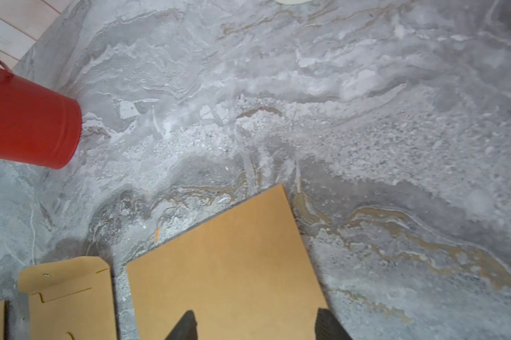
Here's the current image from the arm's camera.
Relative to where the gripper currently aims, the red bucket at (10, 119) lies 25.7 centimeters left and 4.7 centimeters up.
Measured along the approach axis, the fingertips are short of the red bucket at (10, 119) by 17.6 centimeters.
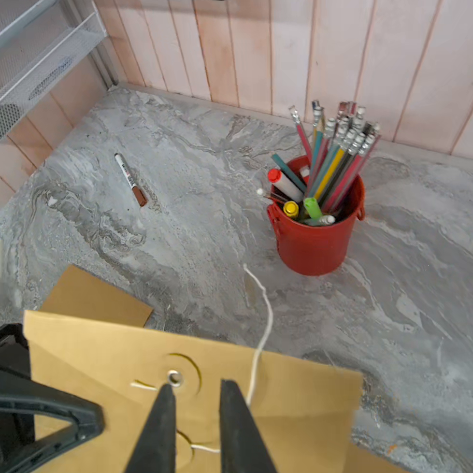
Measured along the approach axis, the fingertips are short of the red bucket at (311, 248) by 25.7 centimeters.
